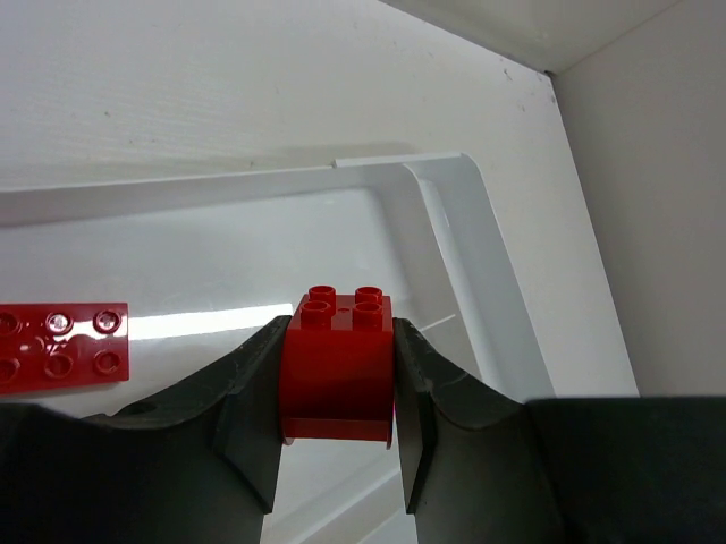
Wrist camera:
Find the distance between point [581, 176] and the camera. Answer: around 22.7 inches
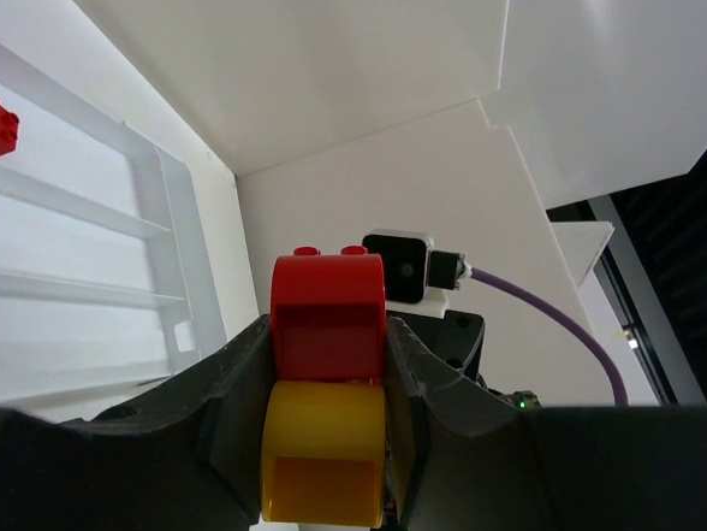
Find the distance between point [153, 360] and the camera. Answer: around 18.7 inches
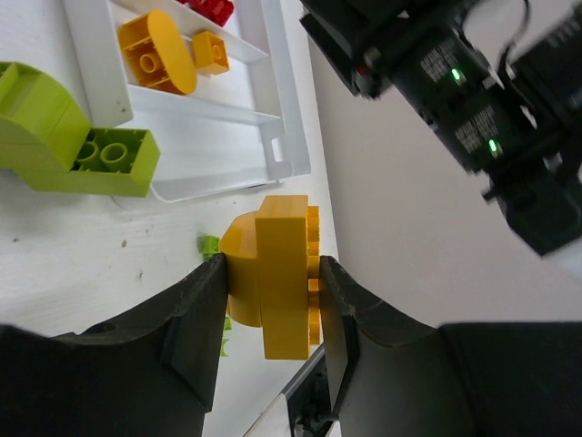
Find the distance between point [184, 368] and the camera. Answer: around 3.4 inches
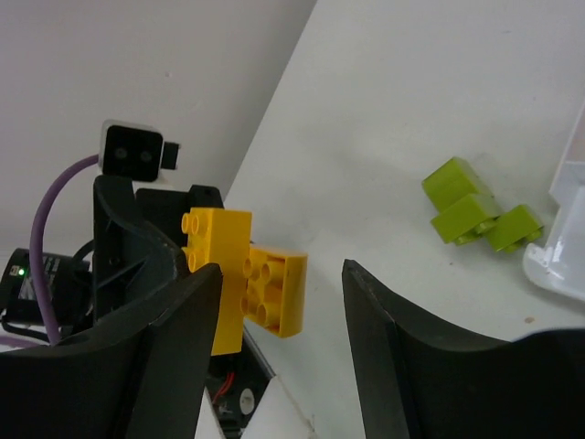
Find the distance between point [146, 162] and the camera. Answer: around 11.1 inches
